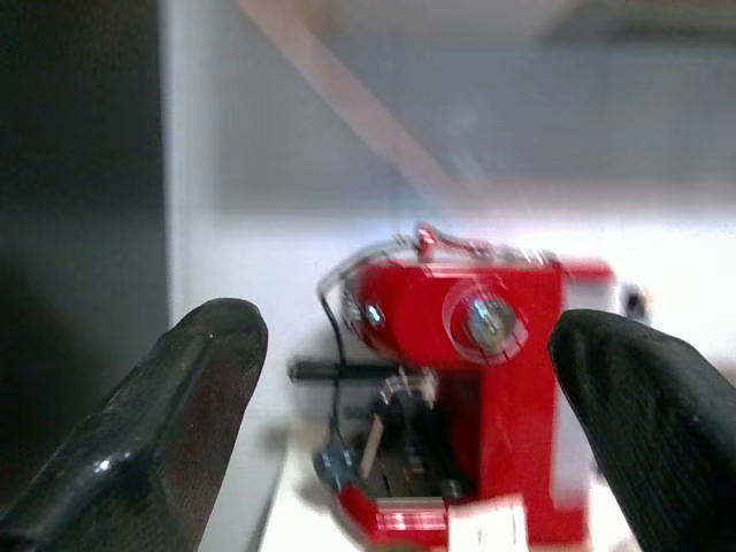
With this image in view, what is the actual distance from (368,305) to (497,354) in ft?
0.415

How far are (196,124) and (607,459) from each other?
25.45 inches

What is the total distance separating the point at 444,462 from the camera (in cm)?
49.6

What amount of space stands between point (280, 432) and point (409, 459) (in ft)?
0.710

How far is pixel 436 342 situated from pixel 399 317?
4.0 centimetres

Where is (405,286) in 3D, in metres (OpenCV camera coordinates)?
(0.028, 0.007, 0.419)

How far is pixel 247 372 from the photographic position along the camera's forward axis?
3.53 inches

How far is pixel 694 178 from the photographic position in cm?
70.4

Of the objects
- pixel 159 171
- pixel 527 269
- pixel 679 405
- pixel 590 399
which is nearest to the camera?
pixel 679 405

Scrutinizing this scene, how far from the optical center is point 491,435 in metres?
0.439

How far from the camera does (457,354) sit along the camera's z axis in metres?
0.425

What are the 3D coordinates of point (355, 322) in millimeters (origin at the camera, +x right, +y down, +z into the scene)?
(-17, 43, 465)

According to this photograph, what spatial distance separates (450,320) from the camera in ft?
1.371

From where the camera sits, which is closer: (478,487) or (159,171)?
(478,487)

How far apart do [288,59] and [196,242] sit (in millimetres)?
273

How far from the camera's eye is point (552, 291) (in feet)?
1.395

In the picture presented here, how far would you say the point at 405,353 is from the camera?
1.387ft

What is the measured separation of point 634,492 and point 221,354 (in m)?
0.068

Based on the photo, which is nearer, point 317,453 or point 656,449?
point 656,449

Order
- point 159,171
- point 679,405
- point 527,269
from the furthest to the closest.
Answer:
point 159,171
point 527,269
point 679,405

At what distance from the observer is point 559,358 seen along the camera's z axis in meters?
0.099

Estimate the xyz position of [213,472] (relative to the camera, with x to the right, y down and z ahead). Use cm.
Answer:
(-2.6, 3.1, 7.5)

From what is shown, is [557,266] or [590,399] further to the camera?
[557,266]
